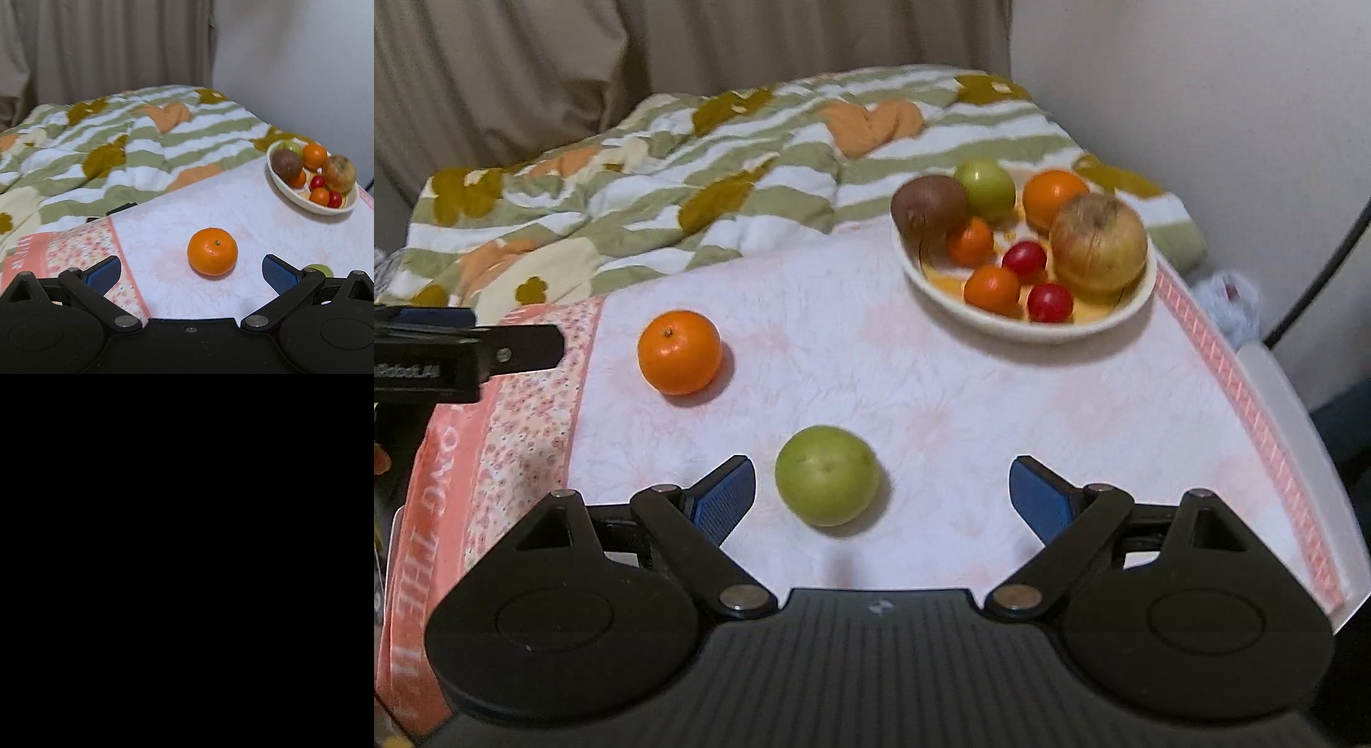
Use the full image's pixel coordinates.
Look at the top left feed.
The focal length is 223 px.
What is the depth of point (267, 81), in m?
0.95
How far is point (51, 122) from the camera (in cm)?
80.1
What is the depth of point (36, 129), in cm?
76.7
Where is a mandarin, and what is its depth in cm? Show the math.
Position in the image: (213, 251)
Endpoints: (187, 251), (238, 251)
Apparent size = 238 - 187 = 51 px
Real size: about 5.9 cm
Distance from the camera = focal length * real size / apparent size = 223 * 5.9 / 51 = 25.8 cm
